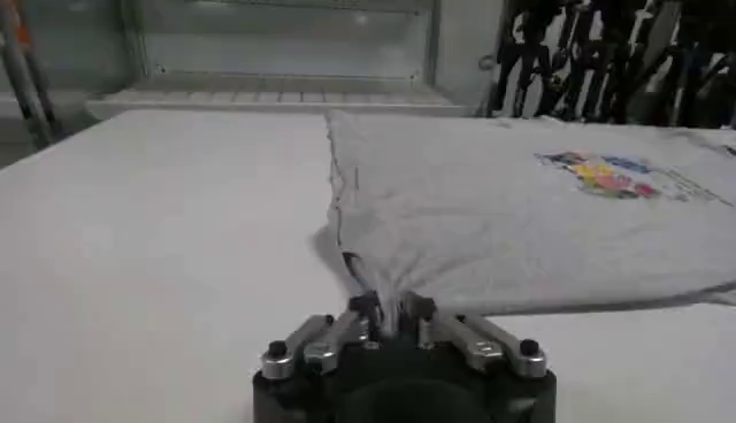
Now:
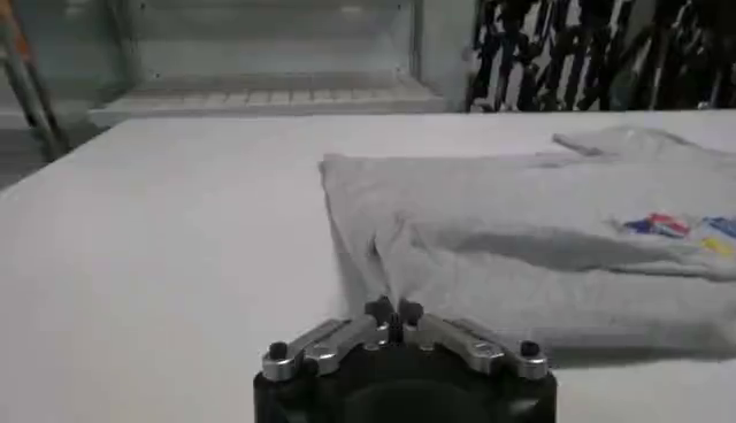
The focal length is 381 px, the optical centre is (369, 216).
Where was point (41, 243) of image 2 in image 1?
out of view
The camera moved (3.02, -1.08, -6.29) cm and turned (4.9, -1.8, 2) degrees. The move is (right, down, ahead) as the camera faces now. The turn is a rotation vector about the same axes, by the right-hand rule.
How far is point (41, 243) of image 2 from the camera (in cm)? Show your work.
In image 1: out of view, so can't triangulate
Estimated depth ≈ 32.3 cm
